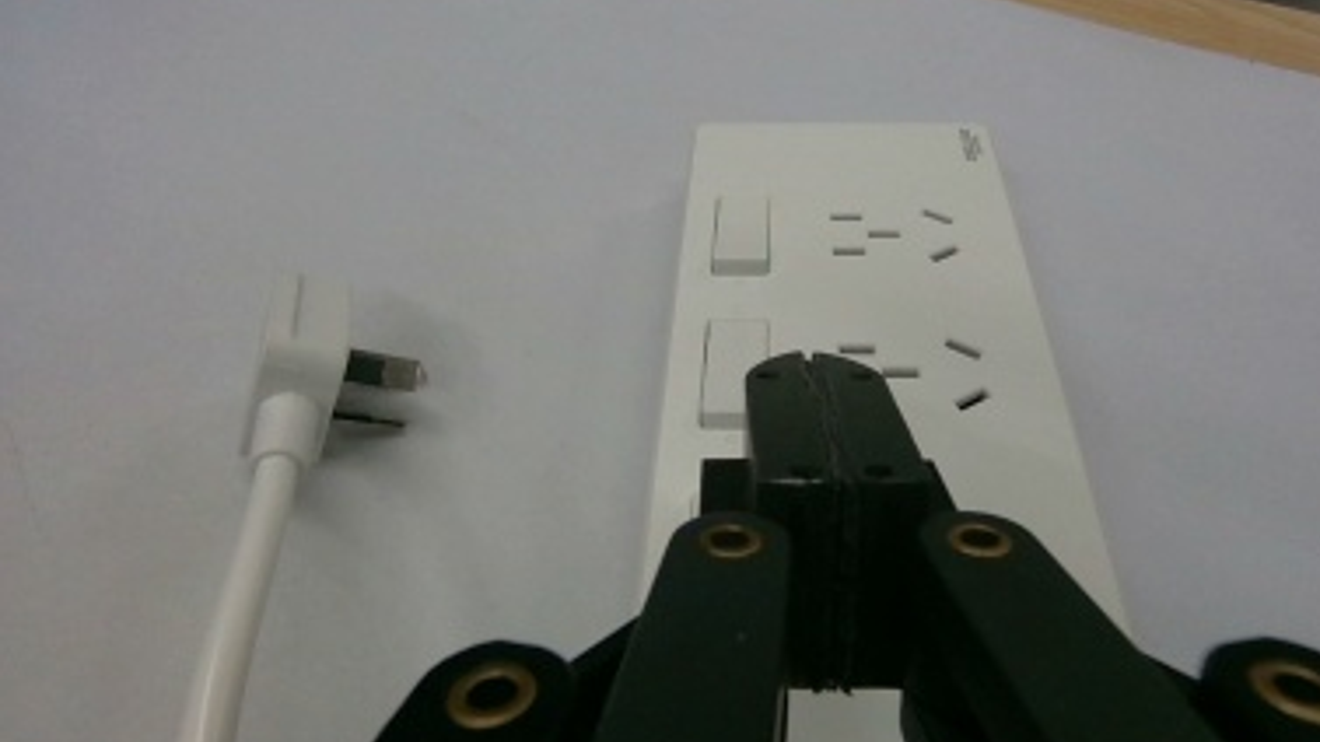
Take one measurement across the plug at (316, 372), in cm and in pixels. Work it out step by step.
Real span: about 3.3 cm
Endpoints: (261, 362), (412, 391)
Span in the image = sqrt((412 - 261)^2 + (391 - 362)^2) = 154 px
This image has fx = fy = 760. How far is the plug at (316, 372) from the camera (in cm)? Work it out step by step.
Distance from the camera = focal length * real span / span in the image = 760 * 3.3 / 154 = 16.3 cm
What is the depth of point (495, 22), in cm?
30.9
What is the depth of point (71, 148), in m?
0.263
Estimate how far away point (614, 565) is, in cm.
16.3
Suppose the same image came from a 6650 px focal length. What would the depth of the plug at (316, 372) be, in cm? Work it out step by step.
Distance from the camera = focal length * real span / span in the image = 6650 * 3.3 / 154 = 142.5 cm
